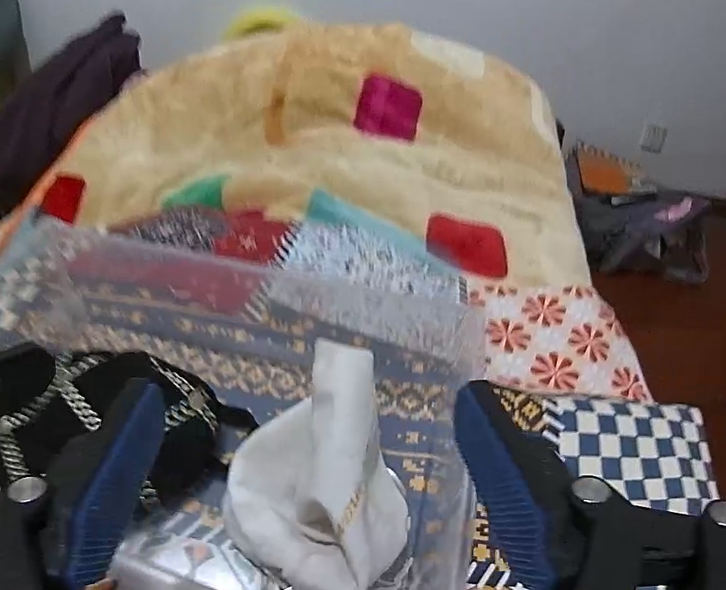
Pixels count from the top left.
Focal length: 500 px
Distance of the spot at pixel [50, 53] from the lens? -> 1.370 meters
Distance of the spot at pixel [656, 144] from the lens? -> 1.462 meters
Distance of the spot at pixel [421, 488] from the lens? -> 0.243 meters
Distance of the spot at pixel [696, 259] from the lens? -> 1.257 meters
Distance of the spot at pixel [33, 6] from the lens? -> 1.239 meters
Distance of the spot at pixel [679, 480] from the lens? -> 0.251 meters
